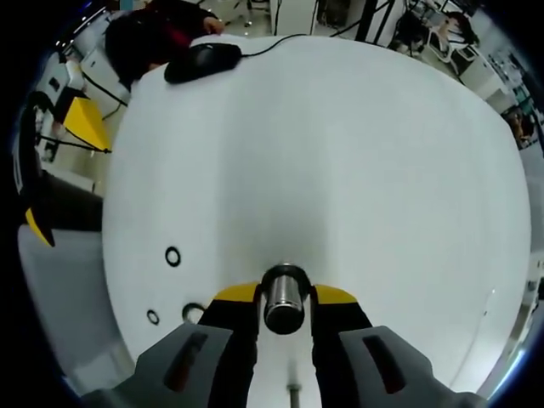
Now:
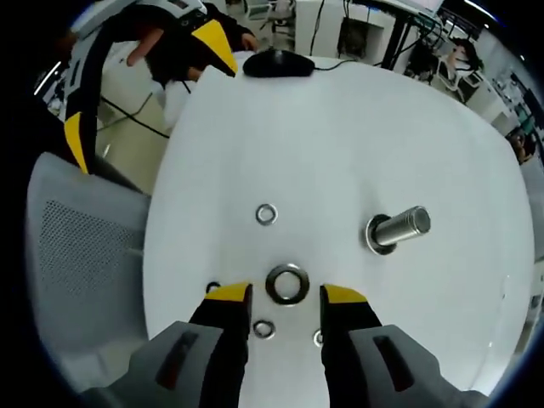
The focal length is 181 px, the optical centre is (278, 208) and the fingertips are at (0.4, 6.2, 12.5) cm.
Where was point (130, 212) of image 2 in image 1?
[86, 252]
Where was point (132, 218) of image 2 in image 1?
[90, 255]
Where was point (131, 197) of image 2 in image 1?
[85, 241]
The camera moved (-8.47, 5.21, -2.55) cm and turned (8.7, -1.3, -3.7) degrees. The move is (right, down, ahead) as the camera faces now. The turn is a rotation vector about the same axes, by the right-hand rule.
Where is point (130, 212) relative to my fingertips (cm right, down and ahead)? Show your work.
Same point in image 1: (86, 252)
Lens distortion: too large to triangulate
Depth ≈ 15.7 cm
Right of the camera ≈ -17.1 cm
Down from the camera ≈ 0.4 cm
Offset = (right, down, depth) - fingertips = (-17.1, 0.4, 15.7) - (0.4, 6.2, 12.5) = (-17.5, -5.8, 3.2) cm
If I closed now, would that point be between the fingertips? no
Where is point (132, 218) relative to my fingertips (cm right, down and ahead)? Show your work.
Same point in image 1: (90, 255)
Lens distortion: too large to triangulate
Depth ≈ 15.8 cm
Right of the camera ≈ -16.9 cm
Down from the camera ≈ 1.2 cm
Offset = (right, down, depth) - fingertips = (-16.9, 1.2, 15.8) - (0.4, 6.2, 12.5) = (-17.3, -5.0, 3.3) cm
If I closed now, would that point be between the fingertips? no
